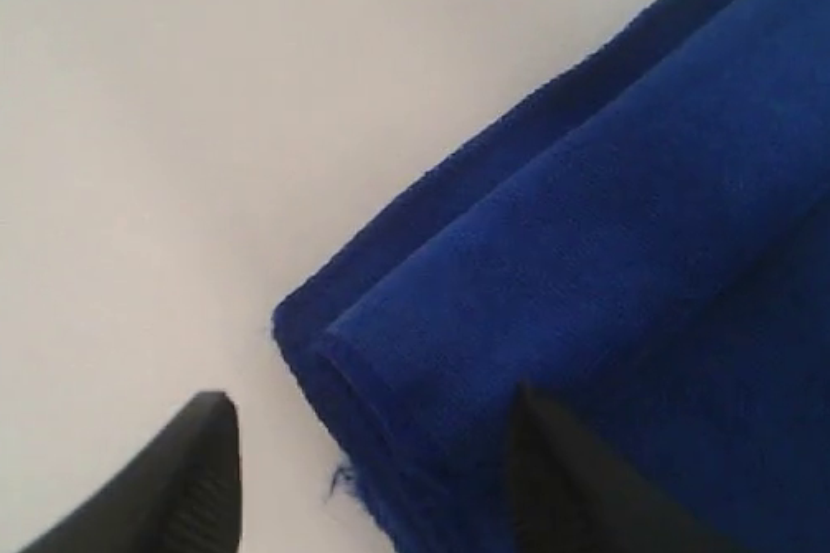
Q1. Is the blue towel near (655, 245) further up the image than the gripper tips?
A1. Yes.

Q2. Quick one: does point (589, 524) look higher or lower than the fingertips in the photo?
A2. In the photo, point (589, 524) appears lower than the fingertips.

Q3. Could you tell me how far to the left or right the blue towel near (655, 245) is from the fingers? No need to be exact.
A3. It's 7 cm right.

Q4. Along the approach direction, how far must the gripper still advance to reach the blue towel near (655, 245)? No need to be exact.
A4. The blue towel near (655, 245) is 8 cm ahead.

